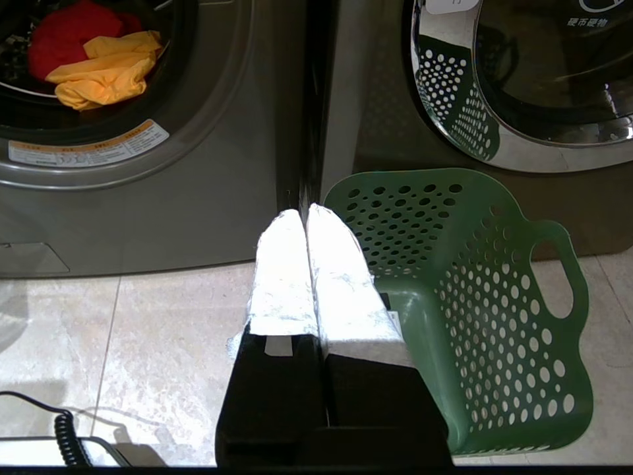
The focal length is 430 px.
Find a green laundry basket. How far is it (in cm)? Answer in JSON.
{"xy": [448, 238], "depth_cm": 72.9}
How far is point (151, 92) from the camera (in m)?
0.59
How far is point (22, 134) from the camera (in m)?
0.63
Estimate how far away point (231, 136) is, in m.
0.61
